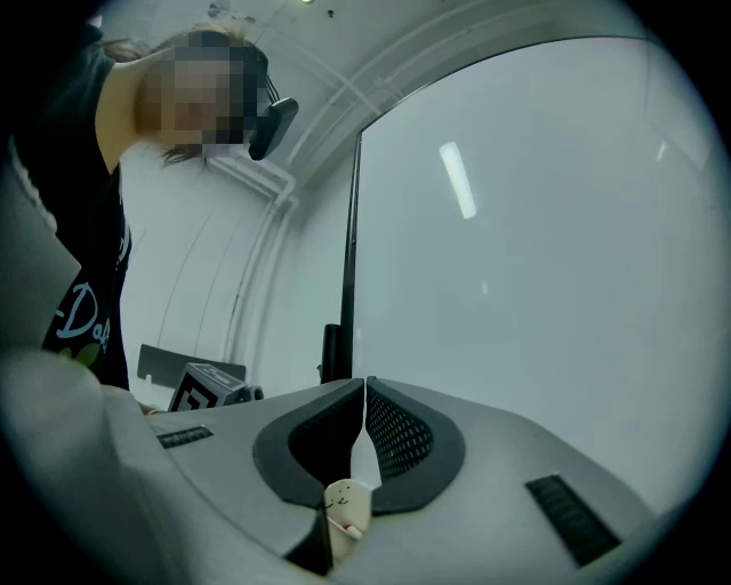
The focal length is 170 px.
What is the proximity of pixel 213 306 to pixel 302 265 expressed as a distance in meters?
0.826

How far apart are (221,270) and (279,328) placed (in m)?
0.705

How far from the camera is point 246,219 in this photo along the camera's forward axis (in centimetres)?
141.7

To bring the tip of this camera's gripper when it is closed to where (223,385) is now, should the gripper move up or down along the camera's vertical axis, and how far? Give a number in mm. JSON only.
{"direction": "down", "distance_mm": 52}

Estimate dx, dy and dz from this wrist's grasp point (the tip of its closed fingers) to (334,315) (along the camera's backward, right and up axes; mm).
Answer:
(-837, -168, -88)

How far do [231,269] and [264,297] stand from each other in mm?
378

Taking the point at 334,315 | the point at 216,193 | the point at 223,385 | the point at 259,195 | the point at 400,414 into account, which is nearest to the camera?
the point at 400,414

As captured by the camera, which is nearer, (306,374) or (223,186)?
(306,374)

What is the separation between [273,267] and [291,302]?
40.3 cm

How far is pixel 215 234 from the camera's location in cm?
118.0

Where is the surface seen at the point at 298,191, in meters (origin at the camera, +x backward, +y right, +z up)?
(-1.977, -0.869, 1.296)

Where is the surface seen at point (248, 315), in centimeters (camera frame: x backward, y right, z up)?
(-125.2, -96.5, -20.9)

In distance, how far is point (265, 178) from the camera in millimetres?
1430

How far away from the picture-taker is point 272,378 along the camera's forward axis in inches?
48.48

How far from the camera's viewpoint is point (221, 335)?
3.460 ft

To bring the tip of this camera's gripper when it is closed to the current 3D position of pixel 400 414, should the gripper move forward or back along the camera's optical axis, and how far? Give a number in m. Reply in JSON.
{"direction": "back", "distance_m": 0.045}

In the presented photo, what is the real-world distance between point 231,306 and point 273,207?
1109 millimetres

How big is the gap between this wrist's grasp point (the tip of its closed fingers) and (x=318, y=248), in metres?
1.384

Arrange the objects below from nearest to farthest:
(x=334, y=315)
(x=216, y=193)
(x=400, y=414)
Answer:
(x=400, y=414), (x=334, y=315), (x=216, y=193)

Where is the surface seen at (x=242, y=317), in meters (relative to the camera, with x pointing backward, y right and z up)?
(-1.218, -0.998, -0.215)

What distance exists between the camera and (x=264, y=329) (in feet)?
4.328

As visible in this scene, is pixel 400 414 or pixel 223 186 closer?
pixel 400 414

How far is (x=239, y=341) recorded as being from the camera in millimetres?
1147

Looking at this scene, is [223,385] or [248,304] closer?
[223,385]

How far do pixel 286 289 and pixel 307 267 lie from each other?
0.362 m

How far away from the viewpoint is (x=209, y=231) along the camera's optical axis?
3.753 ft

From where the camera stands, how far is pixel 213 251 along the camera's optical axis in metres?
1.143
